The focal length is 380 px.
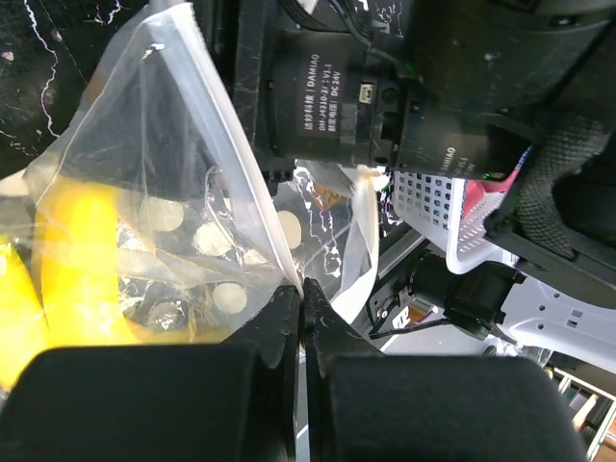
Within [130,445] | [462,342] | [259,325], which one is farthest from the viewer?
[462,342]

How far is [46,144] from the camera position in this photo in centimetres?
22.0

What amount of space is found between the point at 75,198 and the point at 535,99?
22.9 centimetres

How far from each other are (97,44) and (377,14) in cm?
25.0

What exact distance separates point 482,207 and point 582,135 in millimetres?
408

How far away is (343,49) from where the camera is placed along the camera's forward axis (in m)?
0.148

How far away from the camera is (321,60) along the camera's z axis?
0.485 feet

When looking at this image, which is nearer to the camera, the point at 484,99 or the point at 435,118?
the point at 484,99

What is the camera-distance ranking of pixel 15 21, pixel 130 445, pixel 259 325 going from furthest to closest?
pixel 15 21
pixel 259 325
pixel 130 445

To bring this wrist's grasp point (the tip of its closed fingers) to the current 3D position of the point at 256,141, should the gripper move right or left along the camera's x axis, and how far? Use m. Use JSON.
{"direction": "left", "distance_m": 0.020}

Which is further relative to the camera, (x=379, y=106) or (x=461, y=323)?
(x=461, y=323)

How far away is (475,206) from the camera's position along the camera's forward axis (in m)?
0.485

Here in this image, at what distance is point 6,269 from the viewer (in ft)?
0.696

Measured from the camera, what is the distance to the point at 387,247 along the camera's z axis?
0.475 metres

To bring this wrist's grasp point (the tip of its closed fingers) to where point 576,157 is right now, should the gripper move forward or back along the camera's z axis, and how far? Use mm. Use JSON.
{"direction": "back", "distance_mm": 34}

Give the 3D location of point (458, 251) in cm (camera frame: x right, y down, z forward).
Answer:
(15.9, 1.8, 39.9)

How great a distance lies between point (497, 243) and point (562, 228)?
2.6 centimetres

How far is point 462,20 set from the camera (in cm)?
9.0

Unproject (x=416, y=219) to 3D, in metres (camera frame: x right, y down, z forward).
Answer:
(0.116, -0.016, 0.409)

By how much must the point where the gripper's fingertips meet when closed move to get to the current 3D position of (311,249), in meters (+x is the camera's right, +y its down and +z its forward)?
(0.004, -0.004, 0.238)

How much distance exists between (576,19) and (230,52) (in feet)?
0.373

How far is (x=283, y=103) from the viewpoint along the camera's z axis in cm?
15.4

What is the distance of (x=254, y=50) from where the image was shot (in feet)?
0.455

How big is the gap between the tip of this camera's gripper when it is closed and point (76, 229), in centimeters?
15.4

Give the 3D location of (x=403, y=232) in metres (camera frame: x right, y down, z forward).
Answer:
(0.122, -0.003, 0.487)

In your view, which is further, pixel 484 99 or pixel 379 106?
pixel 379 106

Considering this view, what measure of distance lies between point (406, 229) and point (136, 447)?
0.482 m
